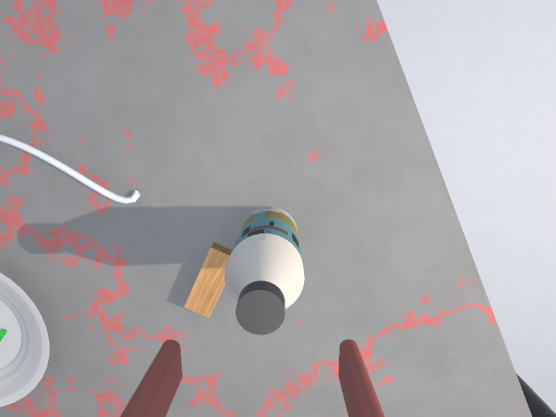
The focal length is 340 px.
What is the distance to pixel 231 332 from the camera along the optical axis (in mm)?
391

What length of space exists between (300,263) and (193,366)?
0.24 meters

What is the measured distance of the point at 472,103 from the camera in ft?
3.64

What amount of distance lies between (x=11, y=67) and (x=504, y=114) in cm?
128.4

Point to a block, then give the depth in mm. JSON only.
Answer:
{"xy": [209, 281], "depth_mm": 358}

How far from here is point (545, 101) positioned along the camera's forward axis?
110.5 centimetres

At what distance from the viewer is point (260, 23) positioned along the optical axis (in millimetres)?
318

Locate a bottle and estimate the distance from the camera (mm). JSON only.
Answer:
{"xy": [265, 269], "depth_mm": 226}

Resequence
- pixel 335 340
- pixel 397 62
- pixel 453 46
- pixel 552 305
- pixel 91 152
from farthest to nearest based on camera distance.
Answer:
pixel 552 305 > pixel 453 46 > pixel 335 340 > pixel 91 152 > pixel 397 62

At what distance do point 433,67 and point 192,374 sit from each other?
1.11 meters

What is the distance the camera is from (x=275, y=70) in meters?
0.33

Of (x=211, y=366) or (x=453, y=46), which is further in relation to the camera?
(x=453, y=46)

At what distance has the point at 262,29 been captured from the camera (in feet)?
1.05

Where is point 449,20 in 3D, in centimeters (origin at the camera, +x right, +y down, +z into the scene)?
(53.0, -58.4, 105.4)

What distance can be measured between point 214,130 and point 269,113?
0.190ft

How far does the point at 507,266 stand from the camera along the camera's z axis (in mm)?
1233

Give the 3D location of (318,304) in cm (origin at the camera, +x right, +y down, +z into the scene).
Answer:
(4.6, 10.8, 38.2)

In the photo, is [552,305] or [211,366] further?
[552,305]

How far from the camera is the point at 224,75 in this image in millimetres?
328
